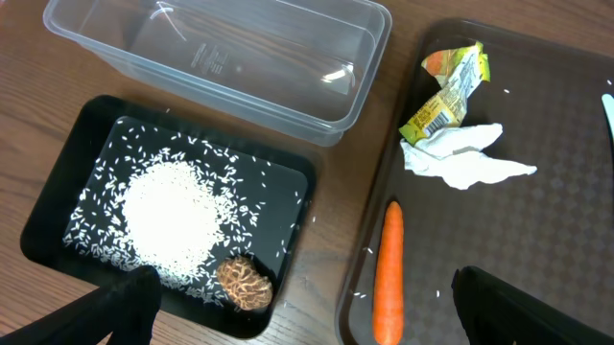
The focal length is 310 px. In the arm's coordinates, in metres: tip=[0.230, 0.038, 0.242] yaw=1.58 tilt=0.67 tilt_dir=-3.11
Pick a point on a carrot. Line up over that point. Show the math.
Carrot: pixel (389, 316)
Going straight down, the gripper lands at: (311, 252)
Offset right in the picture ≈ 0.075 m
Offset up in the picture ≈ -0.059 m
Picture right, in the arm's axes = (cos(yaw), sin(yaw)) = (cos(1.58), sin(1.58)) = (-0.009, 1.000)
Picture up, in the arm's axes = (-sin(yaw), cos(yaw)) = (-1.000, -0.009)
Move = offset right * picture right + offset up * picture up = 0.075 * (-0.009, 1.000) + (-0.059) * (-1.000, -0.009) = (0.058, 0.076) m
Target = tip + move = (0.230, 0.038) + (0.058, 0.076) = (0.288, 0.114) m
Length of the move = sqrt(0.058^2 + 0.076^2) = 0.096 m
Lined up already (within 0.02 m)? 0.096 >= 0.02, so no
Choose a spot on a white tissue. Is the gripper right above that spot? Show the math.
White tissue: pixel (446, 156)
Going straight down, the gripper lands at: (311, 252)
Offset right in the picture ≈ 0.141 m
Offset up in the picture ≈ 0.101 m
Picture right, in the arm's axes = (cos(yaw), sin(yaw)) = (cos(1.58), sin(1.58)) = (-0.009, 1.000)
Picture up, in the arm's axes = (-sin(yaw), cos(yaw)) = (-1.000, -0.009)
Move = offset right * picture right + offset up * picture up = 0.141 * (-0.009, 1.000) + 0.101 * (-1.000, -0.009) = (-0.102, 0.140) m
Target = tip + move = (0.230, 0.038) + (-0.102, 0.140) = (0.128, 0.178) m
Length of the move = sqrt((-0.102)^2 + 0.140^2) = 0.173 m
Lined up (within 0.02 m)? 0.173 >= 0.02, so no
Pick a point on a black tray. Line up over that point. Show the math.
Black tray: pixel (289, 167)
Going straight down, the gripper lands at: (311, 252)
Offset right in the picture ≈ -0.026 m
Offset up in the picture ≈ 0.094 m
Picture right, in the arm's axes = (cos(yaw), sin(yaw)) = (cos(1.58), sin(1.58)) = (-0.009, 1.000)
Picture up, in the arm's axes = (-sin(yaw), cos(yaw)) = (-1.000, -0.009)
Move = offset right * picture right + offset up * picture up = -0.026 * (-0.009, 1.000) + 0.094 * (-1.000, -0.009) = (-0.094, -0.027) m
Target = tip + move = (0.230, 0.038) + (-0.094, -0.027) = (0.136, 0.011) m
Length of the move = sqrt((-0.094)^2 + (-0.027)^2) = 0.098 m
Lined up already (within 0.02 m)? 0.098 >= 0.02, so no
